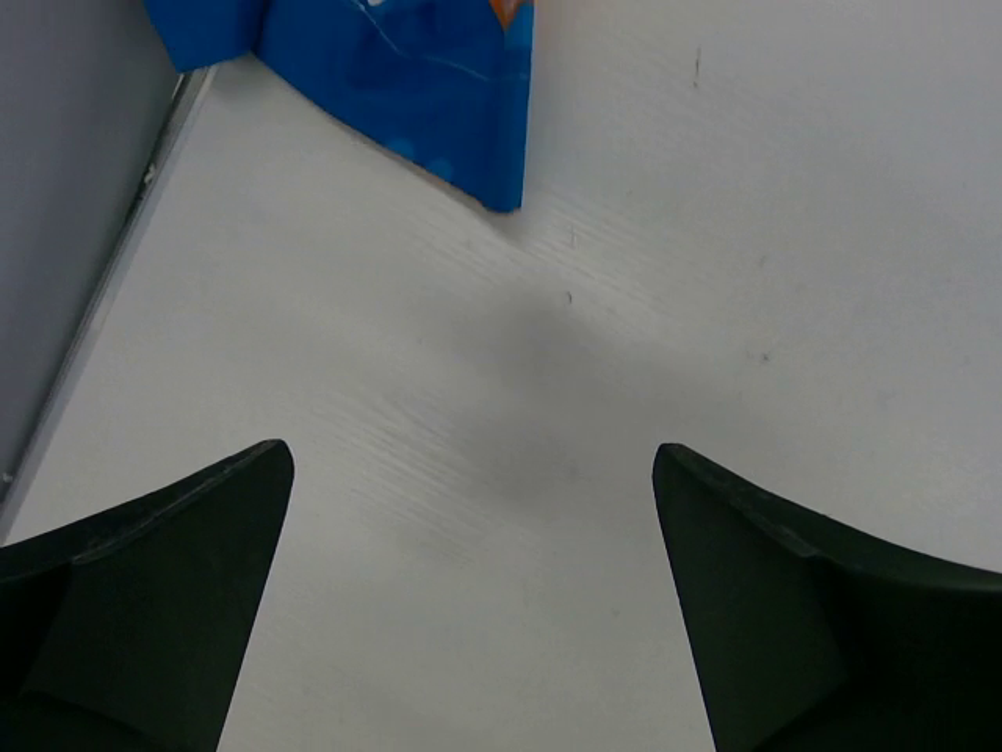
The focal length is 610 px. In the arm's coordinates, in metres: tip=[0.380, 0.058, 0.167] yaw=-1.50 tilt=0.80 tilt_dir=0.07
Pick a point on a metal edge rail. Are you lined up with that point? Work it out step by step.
Metal edge rail: at (111, 265)
Spot straight below the gripper: (483, 394)
Error right in the image ~ -0.187 m
Error up in the image ~ 0.061 m
Image right, in the arm's axes = (cos(yaw), sin(yaw)) = (cos(-1.50), sin(-1.50)) = (0.071, -0.997)
Image up, in the arm's axes = (-sin(yaw), cos(yaw)) = (0.997, 0.071)
Move = error right * image right + error up * image up = -0.187 * (0.071, -0.997) + 0.061 * (0.997, 0.071) = (0.048, 0.191) m
New position = tip + move = (0.380, 0.058) + (0.048, 0.191) = (0.428, 0.249) m
Length of the move = sqrt(0.048**2 + 0.191**2) = 0.197 m
Lined up (within 0.02 m)? 0.197 >= 0.02, so no
